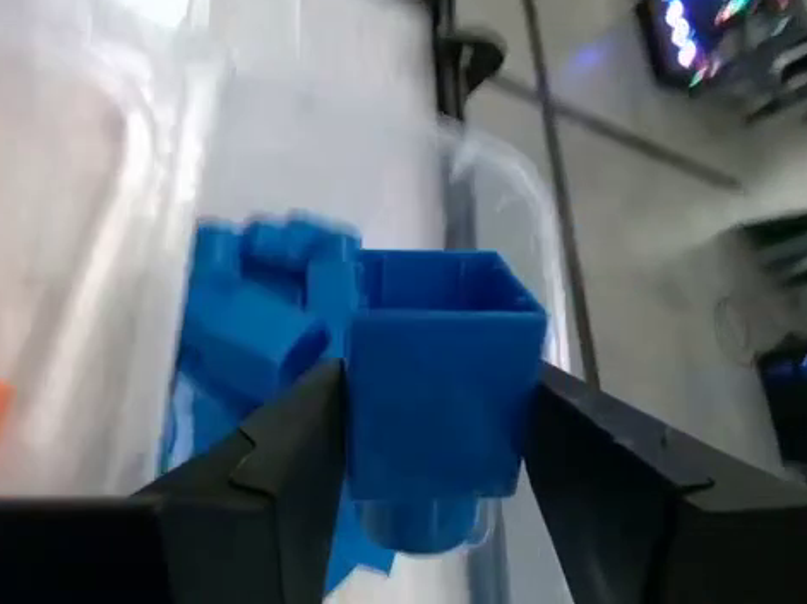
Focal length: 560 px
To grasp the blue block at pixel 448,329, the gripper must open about three centimetres.
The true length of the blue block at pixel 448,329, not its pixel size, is five centimetres.
